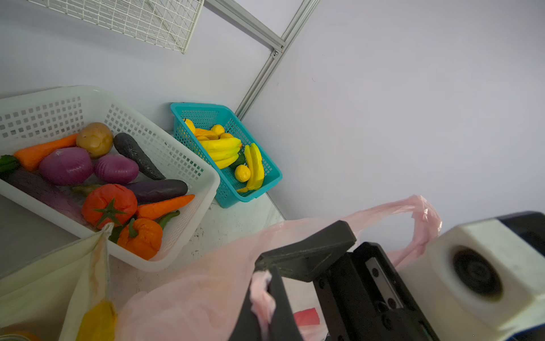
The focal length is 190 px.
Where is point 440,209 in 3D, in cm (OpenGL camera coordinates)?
(47.2, -10.7, -52.1)

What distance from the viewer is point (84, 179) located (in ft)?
1.182

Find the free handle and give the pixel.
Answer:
(424, 211)

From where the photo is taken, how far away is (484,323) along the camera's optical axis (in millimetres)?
89

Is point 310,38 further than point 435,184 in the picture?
Yes

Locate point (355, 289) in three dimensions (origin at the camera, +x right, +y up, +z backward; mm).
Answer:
(70, -90, -152)

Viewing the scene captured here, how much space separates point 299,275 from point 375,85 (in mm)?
576

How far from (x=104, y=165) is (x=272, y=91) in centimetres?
56.7

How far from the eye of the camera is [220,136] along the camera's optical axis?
71.1 centimetres

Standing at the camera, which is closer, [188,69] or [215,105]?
[188,69]

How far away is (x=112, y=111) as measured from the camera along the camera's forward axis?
17.47 inches

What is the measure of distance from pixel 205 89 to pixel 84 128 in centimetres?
33.3

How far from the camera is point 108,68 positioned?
41.6 centimetres

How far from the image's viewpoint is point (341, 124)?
0.623m

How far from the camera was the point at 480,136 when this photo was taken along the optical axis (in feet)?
1.504

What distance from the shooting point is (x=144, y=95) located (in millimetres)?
514

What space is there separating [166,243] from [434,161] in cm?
67.2

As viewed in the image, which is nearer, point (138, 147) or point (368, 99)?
point (138, 147)
